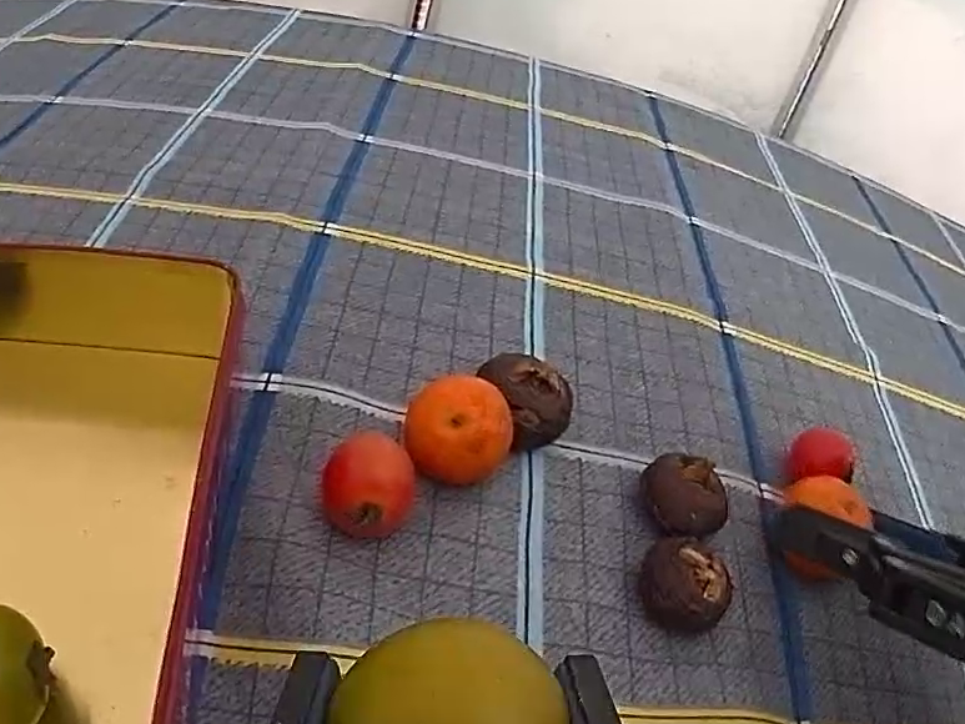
If this shot were displayed mirrored, like a selfie preview, is the red fruit @ column 365, row 482 on the right or left of the dark brown round fruit @ column 684, row 578? right
To fix the centring error on the dark brown round fruit @ column 684, row 578, should the camera be rotated right or left? right
